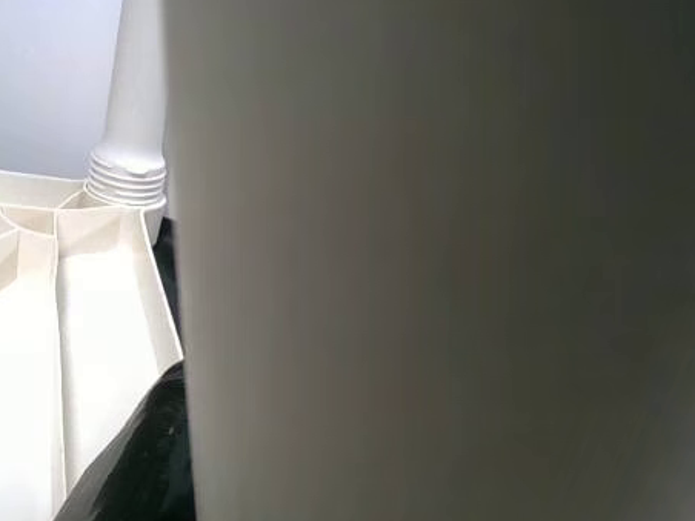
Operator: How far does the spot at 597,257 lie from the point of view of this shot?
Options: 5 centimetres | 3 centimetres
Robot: 5 centimetres
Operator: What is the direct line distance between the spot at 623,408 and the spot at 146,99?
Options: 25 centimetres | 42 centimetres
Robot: 42 centimetres
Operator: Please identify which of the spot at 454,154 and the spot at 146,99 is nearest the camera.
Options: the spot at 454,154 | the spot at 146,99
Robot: the spot at 454,154
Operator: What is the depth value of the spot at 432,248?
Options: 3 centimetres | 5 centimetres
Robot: 5 centimetres
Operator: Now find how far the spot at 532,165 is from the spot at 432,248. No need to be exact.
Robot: 1 centimetre.
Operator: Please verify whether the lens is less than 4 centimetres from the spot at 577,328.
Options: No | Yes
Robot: No
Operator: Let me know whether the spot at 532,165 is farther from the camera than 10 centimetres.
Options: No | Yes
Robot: No
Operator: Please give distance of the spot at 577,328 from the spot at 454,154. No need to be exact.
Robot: 2 centimetres.
